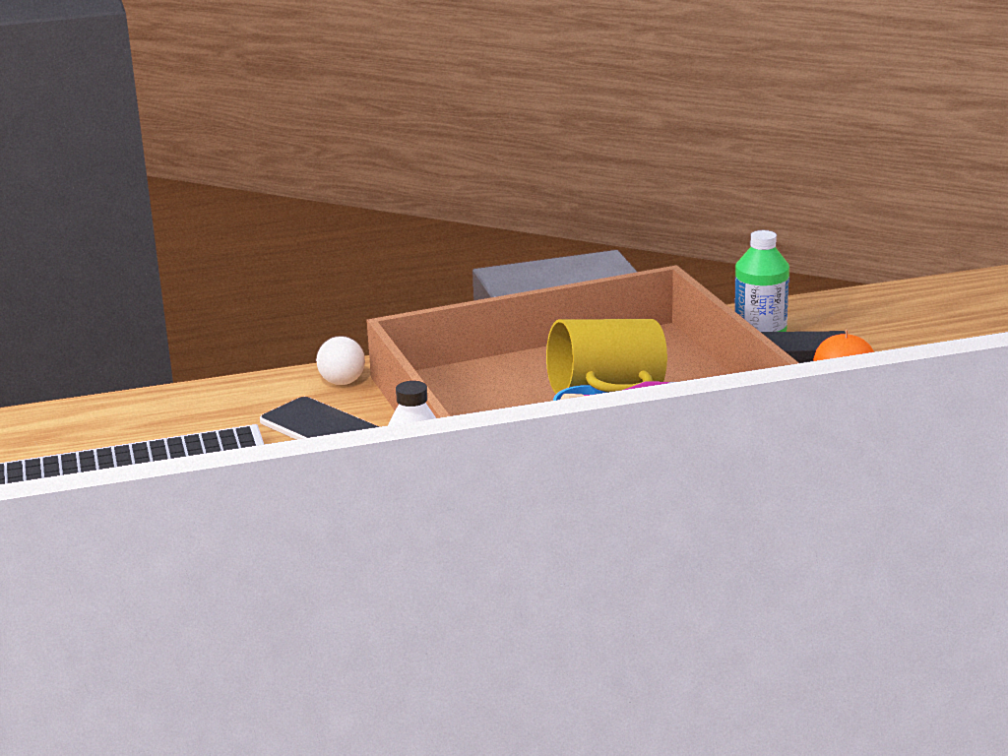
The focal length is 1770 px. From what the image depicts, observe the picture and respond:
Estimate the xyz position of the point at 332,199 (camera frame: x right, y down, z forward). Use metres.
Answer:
(-0.523, -0.544, 5.383)

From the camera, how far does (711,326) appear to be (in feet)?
6.894

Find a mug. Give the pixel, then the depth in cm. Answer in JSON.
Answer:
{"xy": [605, 353], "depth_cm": 187.9}

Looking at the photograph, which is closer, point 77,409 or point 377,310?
point 77,409

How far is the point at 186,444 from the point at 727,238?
308.7 cm

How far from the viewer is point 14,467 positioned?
1893mm

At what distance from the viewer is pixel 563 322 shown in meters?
1.894

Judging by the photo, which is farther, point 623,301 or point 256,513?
point 623,301

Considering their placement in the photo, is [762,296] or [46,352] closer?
[762,296]

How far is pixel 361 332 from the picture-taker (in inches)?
177.85

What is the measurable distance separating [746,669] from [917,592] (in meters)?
0.138

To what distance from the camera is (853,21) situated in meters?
4.420

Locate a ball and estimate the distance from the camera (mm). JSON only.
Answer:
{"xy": [341, 360], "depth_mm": 2052}

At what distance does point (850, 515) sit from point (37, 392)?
1.946 m

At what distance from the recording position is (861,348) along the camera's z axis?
6.528ft

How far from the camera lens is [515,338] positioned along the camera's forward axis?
7.019ft

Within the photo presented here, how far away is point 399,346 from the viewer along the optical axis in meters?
2.088

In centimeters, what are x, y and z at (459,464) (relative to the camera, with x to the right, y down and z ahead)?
(-2.9, 5.5, 113.6)

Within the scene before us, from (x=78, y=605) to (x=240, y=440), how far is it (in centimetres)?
82.8
